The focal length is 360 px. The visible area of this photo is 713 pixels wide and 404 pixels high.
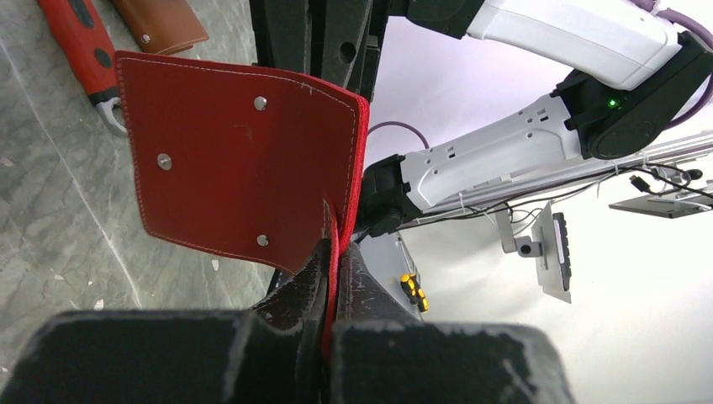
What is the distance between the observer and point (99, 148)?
0.815 ft

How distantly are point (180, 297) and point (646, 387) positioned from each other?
1.695 m

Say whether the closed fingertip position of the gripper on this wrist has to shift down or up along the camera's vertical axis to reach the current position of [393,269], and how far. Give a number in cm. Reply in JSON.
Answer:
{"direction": "down", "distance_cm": 13.3}

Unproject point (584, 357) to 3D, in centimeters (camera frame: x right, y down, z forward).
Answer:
(81.0, 54.0, 126.9)

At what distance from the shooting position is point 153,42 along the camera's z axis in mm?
304

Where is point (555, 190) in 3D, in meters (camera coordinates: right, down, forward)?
(0.438, -0.030, 0.791)

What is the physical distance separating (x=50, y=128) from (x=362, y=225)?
338mm

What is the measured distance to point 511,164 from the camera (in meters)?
0.413

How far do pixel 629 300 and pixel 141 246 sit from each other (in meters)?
1.323

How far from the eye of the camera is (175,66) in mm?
138

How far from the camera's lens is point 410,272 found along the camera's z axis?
0.984 metres

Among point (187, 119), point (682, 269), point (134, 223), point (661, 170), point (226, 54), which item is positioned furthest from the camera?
point (682, 269)

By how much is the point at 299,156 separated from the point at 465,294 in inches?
45.12

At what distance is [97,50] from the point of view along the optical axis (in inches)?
9.84

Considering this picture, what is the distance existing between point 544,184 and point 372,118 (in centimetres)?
40.1

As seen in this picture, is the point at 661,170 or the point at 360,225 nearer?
the point at 360,225

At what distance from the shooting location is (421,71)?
2.201 feet

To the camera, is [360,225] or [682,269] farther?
[682,269]

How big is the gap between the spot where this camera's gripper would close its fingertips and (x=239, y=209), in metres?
0.050

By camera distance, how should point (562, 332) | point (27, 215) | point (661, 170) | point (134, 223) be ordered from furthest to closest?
point (562, 332) → point (661, 170) → point (134, 223) → point (27, 215)

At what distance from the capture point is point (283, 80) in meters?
0.134

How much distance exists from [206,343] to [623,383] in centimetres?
175.4

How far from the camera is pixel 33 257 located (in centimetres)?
19.6

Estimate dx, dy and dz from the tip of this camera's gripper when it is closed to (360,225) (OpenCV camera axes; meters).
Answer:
(0.012, 0.012, 0.337)

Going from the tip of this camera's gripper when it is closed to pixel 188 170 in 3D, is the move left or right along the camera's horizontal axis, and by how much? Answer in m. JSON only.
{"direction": "left", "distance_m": 0.067}

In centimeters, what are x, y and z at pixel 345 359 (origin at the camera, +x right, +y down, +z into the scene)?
(-0.1, 1.4, 3.2)
